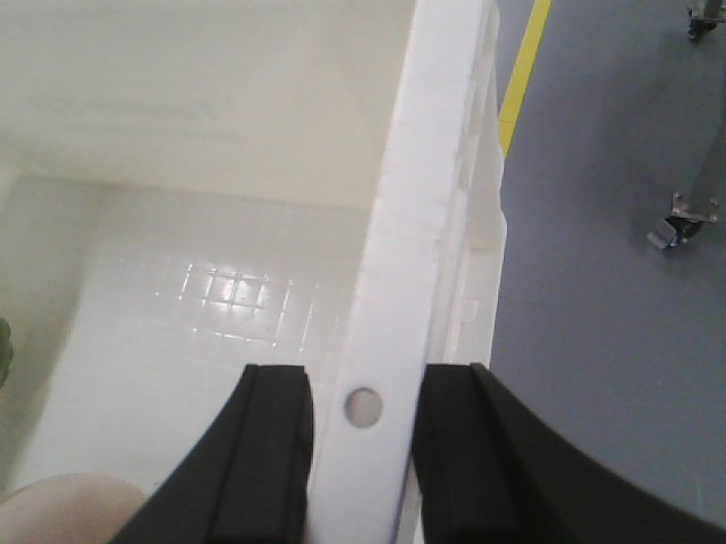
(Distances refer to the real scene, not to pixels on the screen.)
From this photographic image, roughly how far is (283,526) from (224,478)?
1.2cm

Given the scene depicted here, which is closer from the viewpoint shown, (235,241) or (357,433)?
(357,433)

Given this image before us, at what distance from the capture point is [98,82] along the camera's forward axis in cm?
28.9

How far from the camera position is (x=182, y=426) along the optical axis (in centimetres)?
33.8

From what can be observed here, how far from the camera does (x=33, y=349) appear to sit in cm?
38.5

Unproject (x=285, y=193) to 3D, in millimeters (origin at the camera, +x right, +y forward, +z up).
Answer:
(-50, 365, 39)

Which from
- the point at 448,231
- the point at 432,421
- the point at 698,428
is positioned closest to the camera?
the point at 432,421

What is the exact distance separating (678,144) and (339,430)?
4.876 ft

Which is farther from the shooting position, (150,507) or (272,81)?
(272,81)

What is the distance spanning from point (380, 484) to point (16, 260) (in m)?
0.41

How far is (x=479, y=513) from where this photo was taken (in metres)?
0.08

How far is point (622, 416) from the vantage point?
3.772 feet

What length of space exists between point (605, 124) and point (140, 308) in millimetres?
1290

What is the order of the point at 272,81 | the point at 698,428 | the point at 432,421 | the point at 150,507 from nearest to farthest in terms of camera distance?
the point at 150,507 < the point at 432,421 < the point at 272,81 < the point at 698,428

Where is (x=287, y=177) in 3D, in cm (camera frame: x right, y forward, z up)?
(-4.6, 34.3, 4.7)

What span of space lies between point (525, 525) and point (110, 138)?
1.133 ft

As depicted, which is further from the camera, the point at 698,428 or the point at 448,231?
the point at 698,428

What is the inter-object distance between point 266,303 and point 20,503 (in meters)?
0.17

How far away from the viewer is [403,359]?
108 millimetres

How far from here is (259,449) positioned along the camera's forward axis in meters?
0.09

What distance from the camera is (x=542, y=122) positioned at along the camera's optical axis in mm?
1391

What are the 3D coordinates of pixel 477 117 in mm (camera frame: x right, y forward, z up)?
(35, 171, 42)

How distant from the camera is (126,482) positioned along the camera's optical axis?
0.34 metres
